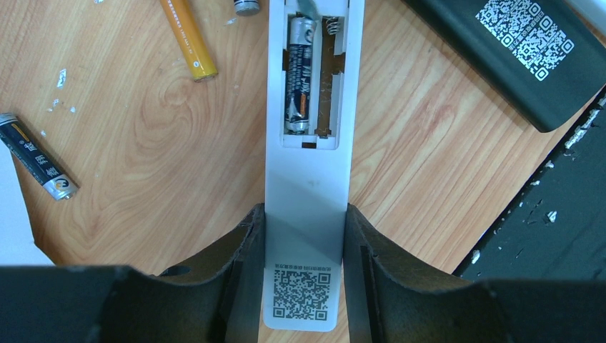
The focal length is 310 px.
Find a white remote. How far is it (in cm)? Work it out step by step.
Pixel: (307, 179)
Edge pixels: (265, 164), (350, 166)
Apparent size = sqrt((350 - 265)**2 + (166 - 164)**2) = 85 px
Physical size ~ 3.4 cm
Distance from the camera = focal length * physical size / apparent size = 310 * 3.4 / 85 = 12.4 cm
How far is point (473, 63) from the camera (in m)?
0.132
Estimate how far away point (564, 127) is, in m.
0.148
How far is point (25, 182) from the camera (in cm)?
14.3
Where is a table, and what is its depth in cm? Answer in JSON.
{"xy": [429, 143], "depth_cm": 14.7}
